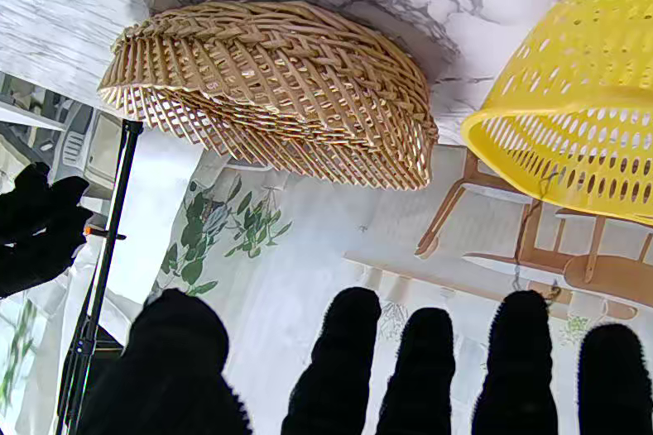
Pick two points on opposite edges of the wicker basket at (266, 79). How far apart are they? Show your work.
Physical size: about 24.0 cm
Opposite edges: (115, 44), (432, 119)
Apparent size = sqrt((432 - 115)^2 + (119 - 44)^2) = 326 px
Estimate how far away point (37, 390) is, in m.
1.482
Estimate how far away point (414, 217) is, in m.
0.806
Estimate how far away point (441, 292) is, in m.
0.743
